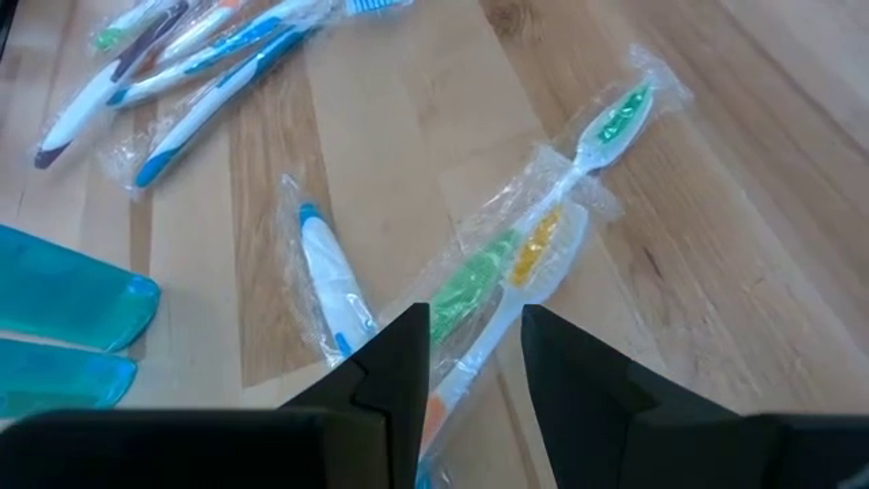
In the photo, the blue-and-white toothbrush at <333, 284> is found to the left of the gripper.
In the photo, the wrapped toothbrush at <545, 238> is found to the right of the gripper.
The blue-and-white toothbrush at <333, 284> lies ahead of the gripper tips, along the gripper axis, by 4.3 centimeters.
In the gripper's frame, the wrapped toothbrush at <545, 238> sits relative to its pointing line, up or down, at 0.7 centimeters up.
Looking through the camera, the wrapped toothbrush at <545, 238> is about 14.5 centimeters away.
